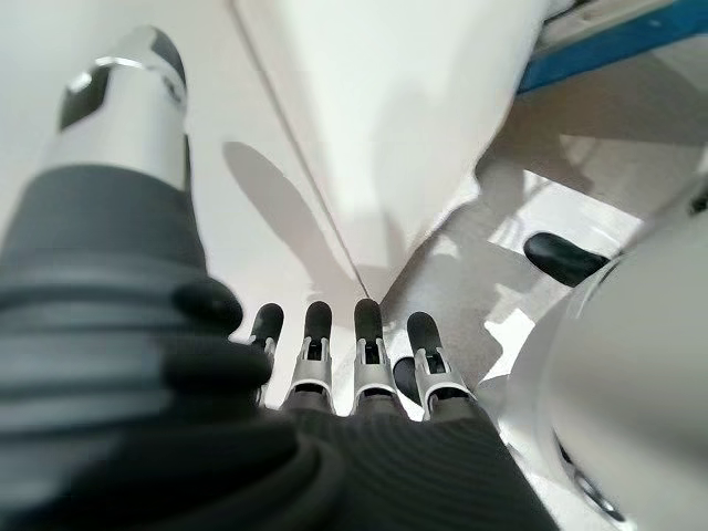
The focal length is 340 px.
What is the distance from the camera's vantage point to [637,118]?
2.005 feet

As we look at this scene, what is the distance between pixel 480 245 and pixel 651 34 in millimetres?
311

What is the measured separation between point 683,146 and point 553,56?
13.14 inches

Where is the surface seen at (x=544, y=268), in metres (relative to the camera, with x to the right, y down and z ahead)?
(0.333, 0.037, 0.543)

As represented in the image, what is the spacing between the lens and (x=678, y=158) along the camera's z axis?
1.889ft

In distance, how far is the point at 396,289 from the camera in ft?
1.839

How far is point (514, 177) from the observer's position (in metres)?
0.604

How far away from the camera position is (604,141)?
605 millimetres

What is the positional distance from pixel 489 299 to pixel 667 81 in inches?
20.86

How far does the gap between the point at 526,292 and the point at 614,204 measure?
210 millimetres

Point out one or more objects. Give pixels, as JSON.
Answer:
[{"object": "white cabinet", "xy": [397, 101]}]

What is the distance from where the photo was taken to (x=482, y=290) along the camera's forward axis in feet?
1.775

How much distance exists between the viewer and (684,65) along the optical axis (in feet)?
2.096

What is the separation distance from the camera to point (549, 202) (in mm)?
580

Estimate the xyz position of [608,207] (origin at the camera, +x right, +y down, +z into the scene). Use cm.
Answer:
(44.4, -5.9, 56.1)
